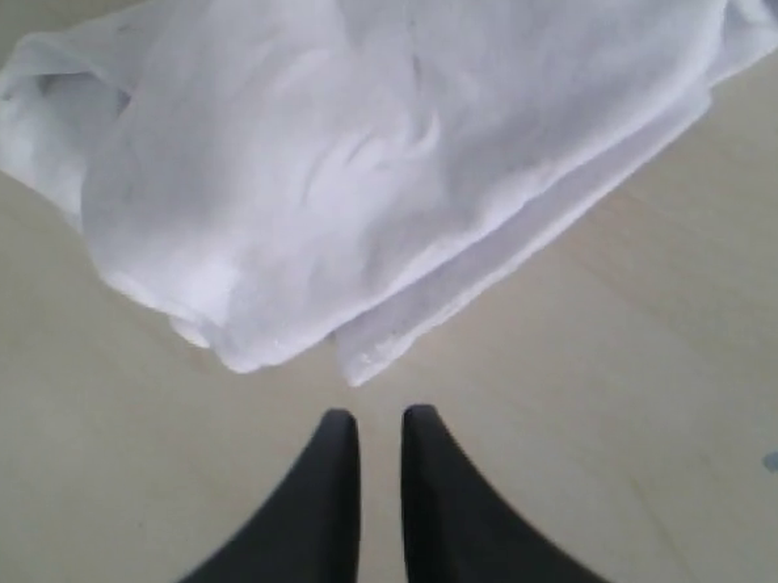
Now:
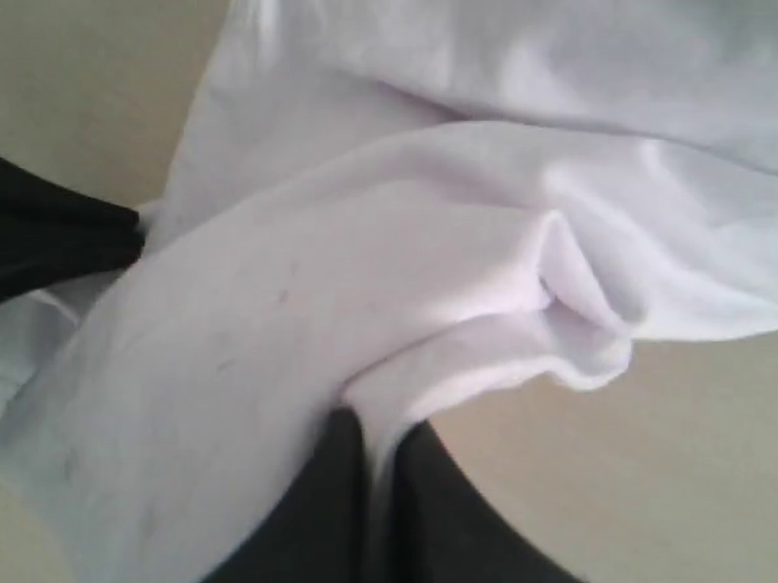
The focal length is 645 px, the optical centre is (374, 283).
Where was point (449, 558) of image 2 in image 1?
on the gripper
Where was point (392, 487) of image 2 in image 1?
on the gripper
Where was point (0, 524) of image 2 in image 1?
[101, 325]
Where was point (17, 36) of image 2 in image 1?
out of view
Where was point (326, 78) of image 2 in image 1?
out of view
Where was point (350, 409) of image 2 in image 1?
moved
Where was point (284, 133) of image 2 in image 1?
out of view
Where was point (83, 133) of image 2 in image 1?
out of view
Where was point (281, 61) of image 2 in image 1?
out of view
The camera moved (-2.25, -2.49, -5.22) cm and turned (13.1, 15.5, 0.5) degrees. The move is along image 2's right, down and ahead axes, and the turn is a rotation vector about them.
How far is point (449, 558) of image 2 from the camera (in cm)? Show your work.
Match in image 1: it moves with the camera, so can't triangulate
Depth by eye ≈ 7.1 cm
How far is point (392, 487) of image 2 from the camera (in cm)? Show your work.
Match in image 1: it moves with the camera, so can't triangulate
Depth by eye ≈ 9.5 cm
